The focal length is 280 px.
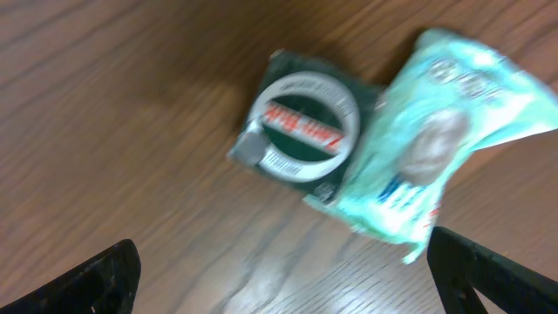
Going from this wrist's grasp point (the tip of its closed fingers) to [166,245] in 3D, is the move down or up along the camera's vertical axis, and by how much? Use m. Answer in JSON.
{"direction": "down", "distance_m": 0.024}

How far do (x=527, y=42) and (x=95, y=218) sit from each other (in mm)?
293

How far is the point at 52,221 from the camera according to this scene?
18.2 cm

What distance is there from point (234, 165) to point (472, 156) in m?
0.151

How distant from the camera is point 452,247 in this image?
0.081 metres

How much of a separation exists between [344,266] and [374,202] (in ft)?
0.195

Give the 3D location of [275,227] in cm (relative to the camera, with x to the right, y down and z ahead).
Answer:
(0.0, 4.6, 18.3)

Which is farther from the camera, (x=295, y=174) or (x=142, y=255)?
(x=142, y=255)

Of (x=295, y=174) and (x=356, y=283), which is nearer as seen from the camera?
(x=295, y=174)

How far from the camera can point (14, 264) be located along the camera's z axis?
0.605 ft

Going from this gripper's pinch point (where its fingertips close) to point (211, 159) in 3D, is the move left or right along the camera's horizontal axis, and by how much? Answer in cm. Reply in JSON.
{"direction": "left", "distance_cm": 4.1}

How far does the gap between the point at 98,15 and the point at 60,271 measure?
0.545ft

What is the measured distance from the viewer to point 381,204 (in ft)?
0.497

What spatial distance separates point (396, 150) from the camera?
0.489ft

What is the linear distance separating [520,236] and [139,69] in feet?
0.877

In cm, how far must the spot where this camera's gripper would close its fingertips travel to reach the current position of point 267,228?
8.9

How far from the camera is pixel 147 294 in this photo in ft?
0.613

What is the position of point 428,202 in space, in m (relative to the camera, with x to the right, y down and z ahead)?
(0.082, 0.025, 0.151)

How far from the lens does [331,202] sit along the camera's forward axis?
15.4 centimetres

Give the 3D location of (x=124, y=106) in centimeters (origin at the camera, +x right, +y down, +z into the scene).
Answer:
(-9.5, -3.0, 17.5)

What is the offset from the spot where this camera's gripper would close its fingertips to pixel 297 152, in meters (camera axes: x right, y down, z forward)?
(0.011, -0.037, 0.053)

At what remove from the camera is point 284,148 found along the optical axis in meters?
0.148

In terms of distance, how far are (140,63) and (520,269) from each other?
195 millimetres

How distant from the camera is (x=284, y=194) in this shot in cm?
18.1
